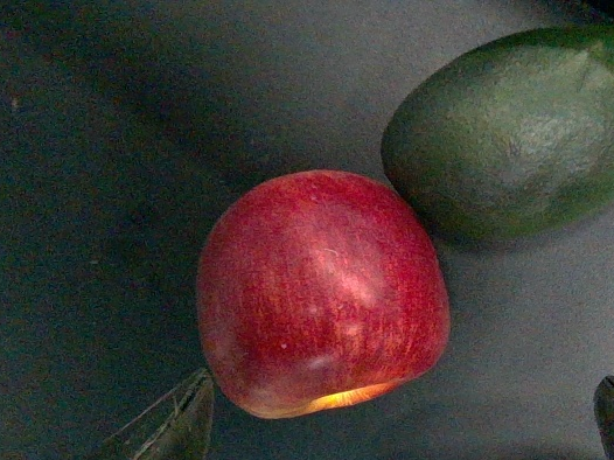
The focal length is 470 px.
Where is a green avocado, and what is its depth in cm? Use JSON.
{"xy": [552, 117], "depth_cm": 11.5}
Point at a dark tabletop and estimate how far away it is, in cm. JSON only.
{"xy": [133, 140], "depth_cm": 21.3}
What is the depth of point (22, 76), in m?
0.221
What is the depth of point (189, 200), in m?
0.210
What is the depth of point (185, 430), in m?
0.085
